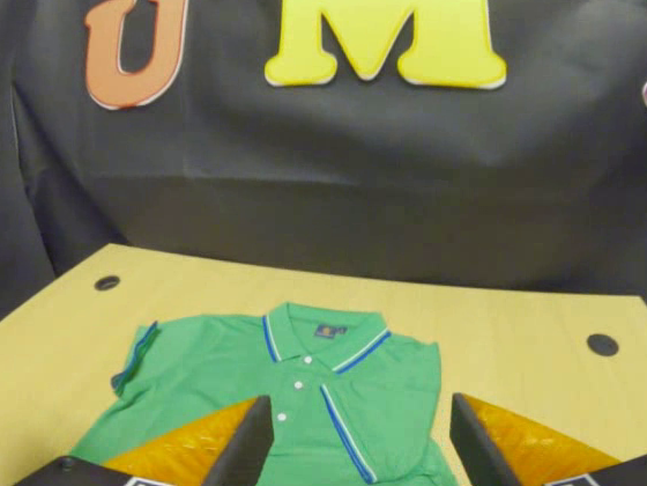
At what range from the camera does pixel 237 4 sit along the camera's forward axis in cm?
49.6

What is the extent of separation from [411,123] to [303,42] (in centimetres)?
22.5

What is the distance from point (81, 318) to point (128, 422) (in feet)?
0.931

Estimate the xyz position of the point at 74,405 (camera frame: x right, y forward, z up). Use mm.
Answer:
(-324, 348, -230)

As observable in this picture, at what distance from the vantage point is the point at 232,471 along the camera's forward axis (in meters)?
0.093

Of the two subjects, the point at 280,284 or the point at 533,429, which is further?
the point at 280,284

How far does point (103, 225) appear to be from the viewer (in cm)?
77.7

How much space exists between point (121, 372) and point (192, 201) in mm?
379

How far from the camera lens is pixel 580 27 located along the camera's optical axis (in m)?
0.346

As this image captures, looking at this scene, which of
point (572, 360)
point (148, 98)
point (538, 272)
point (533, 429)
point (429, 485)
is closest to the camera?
point (533, 429)

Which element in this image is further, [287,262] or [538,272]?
[287,262]

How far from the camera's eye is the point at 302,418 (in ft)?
1.187

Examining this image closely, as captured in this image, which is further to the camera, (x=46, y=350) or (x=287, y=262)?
(x=287, y=262)

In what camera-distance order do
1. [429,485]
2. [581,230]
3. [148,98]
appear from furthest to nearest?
[148,98] > [581,230] > [429,485]

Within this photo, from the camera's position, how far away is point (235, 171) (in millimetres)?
617

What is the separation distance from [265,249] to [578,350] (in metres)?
0.562

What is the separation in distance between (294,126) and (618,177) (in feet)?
1.705

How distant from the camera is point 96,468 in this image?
0.231 feet

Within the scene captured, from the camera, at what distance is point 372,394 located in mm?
391

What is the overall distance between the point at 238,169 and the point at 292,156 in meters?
0.103

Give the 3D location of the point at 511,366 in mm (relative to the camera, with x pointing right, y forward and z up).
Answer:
(242, 416, -184)

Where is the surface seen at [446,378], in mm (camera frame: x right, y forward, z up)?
(148, 410, -190)

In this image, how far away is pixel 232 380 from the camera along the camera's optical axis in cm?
41.8
